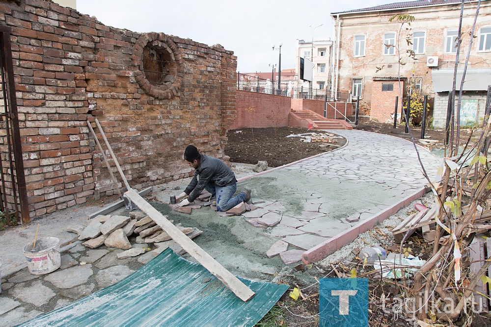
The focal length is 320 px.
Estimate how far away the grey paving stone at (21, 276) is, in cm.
327.0
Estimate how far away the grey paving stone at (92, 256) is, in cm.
370.7
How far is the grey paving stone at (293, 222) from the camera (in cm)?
463.7
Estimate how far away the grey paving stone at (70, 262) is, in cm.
355.7
